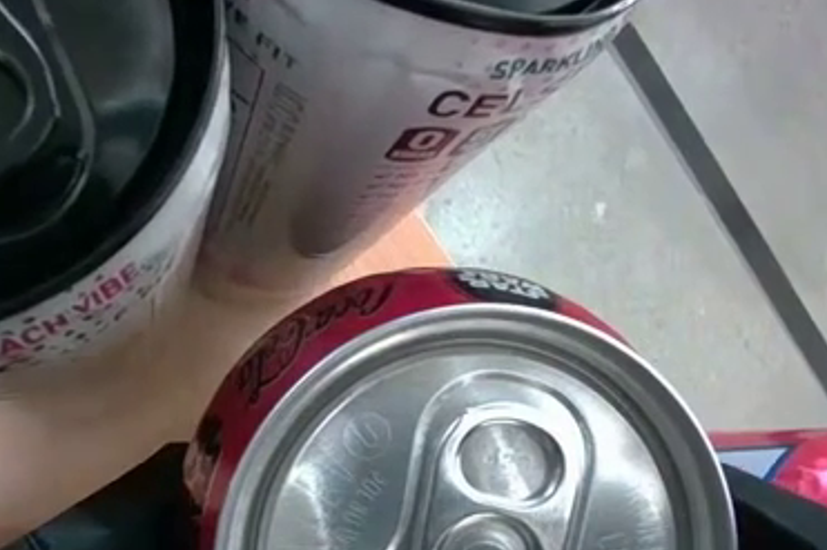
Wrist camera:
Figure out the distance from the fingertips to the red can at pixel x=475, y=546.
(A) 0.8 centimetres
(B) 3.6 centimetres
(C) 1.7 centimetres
B
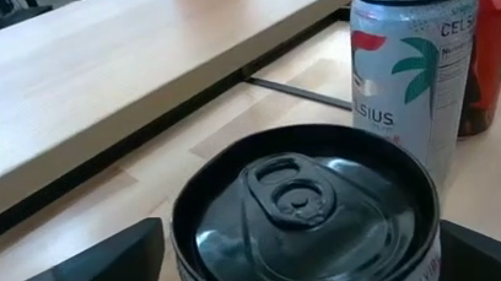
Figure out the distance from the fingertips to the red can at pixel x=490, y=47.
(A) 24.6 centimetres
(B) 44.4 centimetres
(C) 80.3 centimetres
A
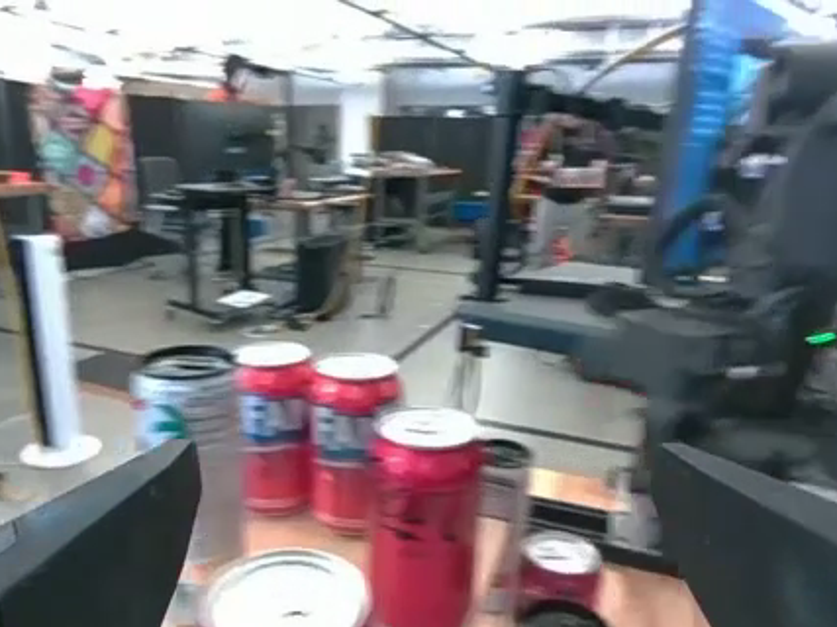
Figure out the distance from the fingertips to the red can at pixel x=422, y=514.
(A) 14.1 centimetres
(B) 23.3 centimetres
B
